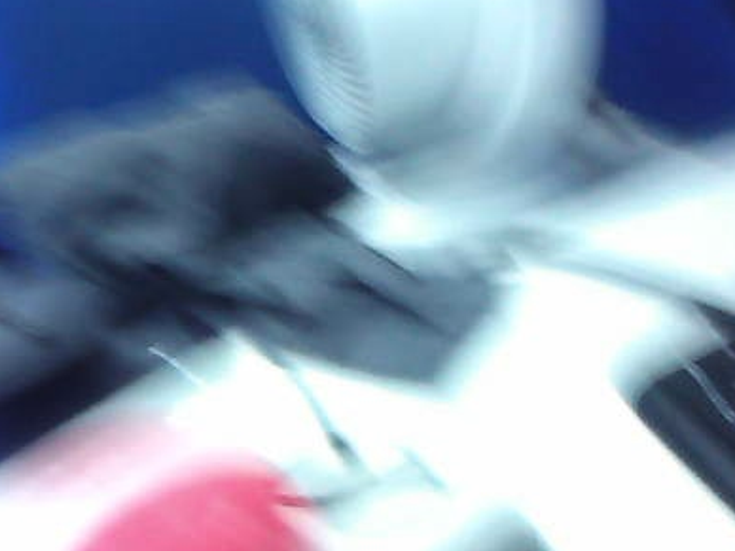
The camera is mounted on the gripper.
Operator: Depth-wise, how much farther is the spot at pixel (175, 38) than the white fan located at (432, 27)?
Robot: Estimated 12.8 centimeters.
Operator: In this picture, how far from the camera is the spot at pixel (103, 65)?
Robot: It's about 64.6 centimeters away.
Operator: Find the distance between the spot at pixel (482, 542) and the camera.
Robot: About 35.8 centimeters from the camera.
Operator: What's the as-the-crow-flies distance from the spot at pixel (334, 457) to the white fan located at (432, 27)?
Robot: Straight line: 27.1 centimeters.
